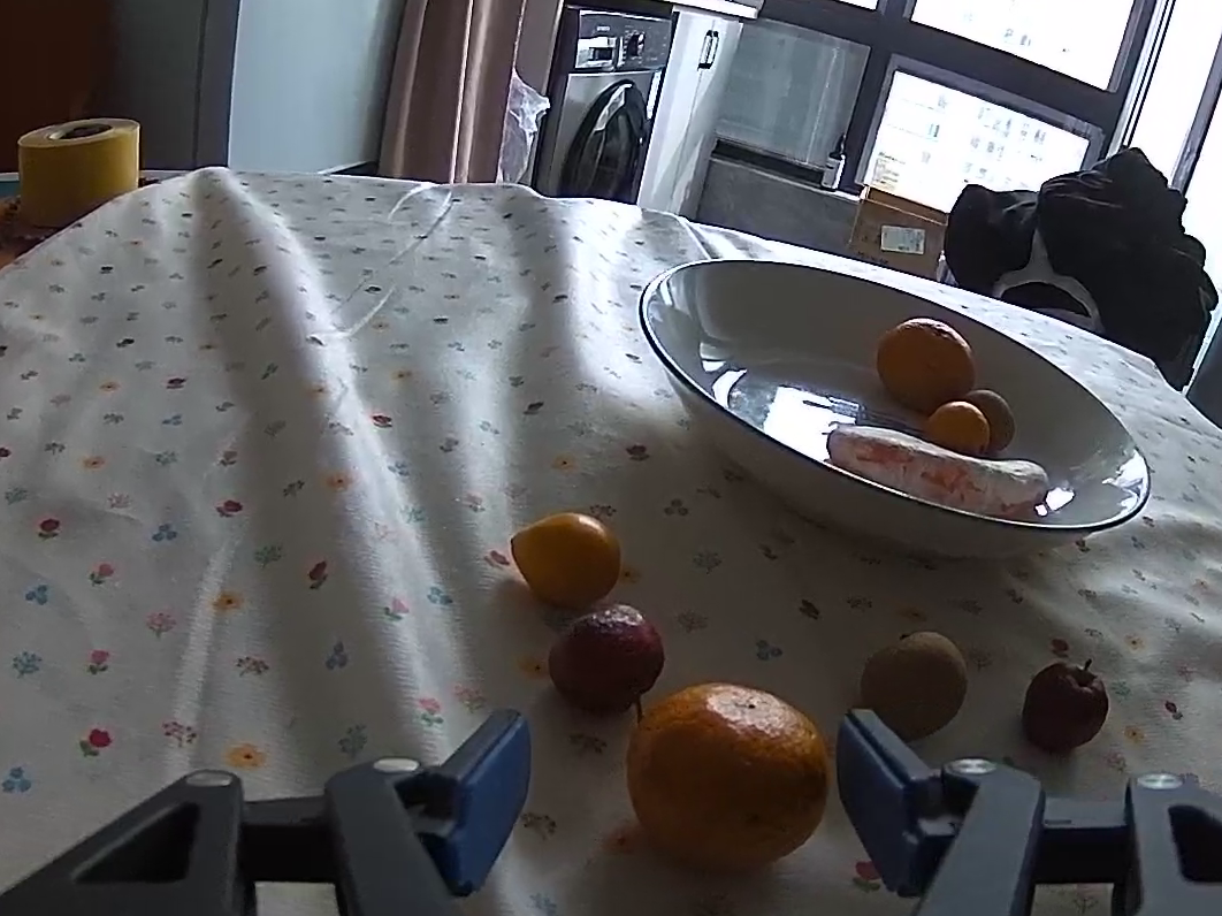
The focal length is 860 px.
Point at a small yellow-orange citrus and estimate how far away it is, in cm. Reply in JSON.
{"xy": [565, 557], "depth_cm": 21.9}
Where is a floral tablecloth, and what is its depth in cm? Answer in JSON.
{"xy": [123, 447], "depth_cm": 23.0}
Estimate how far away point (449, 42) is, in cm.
108.7
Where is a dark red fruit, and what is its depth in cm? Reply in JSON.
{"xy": [603, 658], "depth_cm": 18.8}
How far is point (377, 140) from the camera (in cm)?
112.8
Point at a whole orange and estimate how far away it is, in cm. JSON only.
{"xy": [731, 773], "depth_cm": 14.4}
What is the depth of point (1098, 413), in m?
0.345
